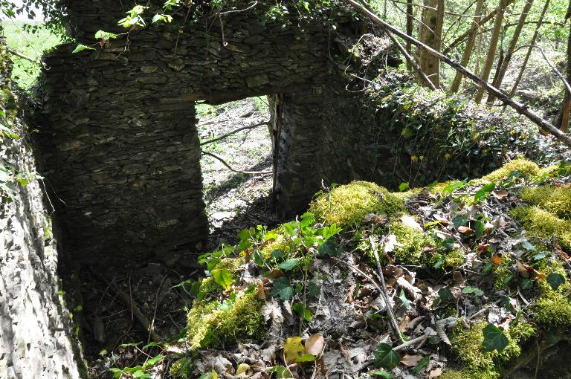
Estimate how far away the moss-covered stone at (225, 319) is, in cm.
157.6
